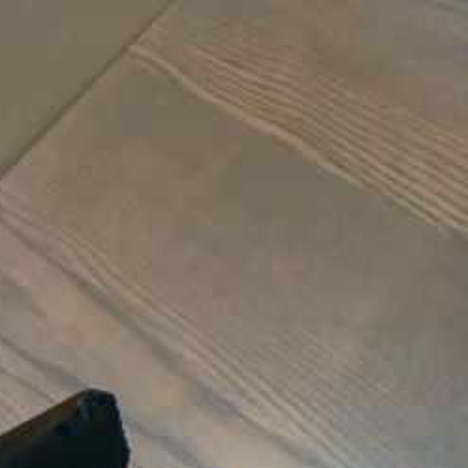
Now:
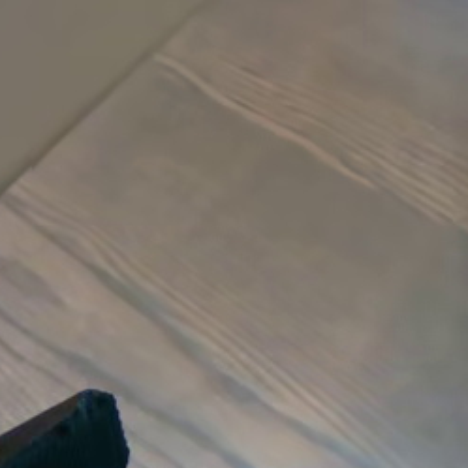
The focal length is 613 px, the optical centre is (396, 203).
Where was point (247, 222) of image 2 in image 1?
[228, 225]
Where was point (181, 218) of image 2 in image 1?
[161, 222]
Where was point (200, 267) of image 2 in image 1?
[181, 274]
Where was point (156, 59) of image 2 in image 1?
[135, 50]
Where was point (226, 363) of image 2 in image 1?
[208, 375]
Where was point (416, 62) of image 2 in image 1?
[405, 47]
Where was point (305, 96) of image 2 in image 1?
[288, 87]
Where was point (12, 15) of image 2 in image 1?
out of view
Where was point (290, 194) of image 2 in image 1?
[273, 194]
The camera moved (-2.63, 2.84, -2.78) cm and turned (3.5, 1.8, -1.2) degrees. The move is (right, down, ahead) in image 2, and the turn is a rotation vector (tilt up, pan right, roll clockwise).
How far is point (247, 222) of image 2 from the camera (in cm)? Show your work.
Match in image 1: (228, 225)
Lens distortion: small
With the camera's turn undone = (228, 225) rotated by (-3.5, -1.8, 1.2) degrees = (206, 259)
Shift in x = 206 - 247 = -41 px
Pixels from centre = 206 - 396 = -190 px
Depth = (focal length · move right - pixels from centre · move ahead) / shift = (613 · (-2.63) - (-190) · (-2.78)) / (-41) = (-1612.19 - 528.2) / (-41) = -2140.39 / (-41) = 52.2 cm
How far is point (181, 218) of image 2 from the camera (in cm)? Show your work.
Match in image 1: (161, 222)
Lens distortion: small
With the camera's turn undone = (161, 222) rotated by (-3.5, -1.8, 1.2) degrees = (137, 255)
Shift in x = 137 - 181 = -44 px
Pixels from centre = 137 - 396 = -259 px
Depth = (focal length · move right - pixels from centre · move ahead) / shift = (613 · (-2.63) - (-259) · (-2.78)) / (-44) = (-1612.19 - 720.02) / (-44) = -2332.21 / (-44) = 53.0 cm
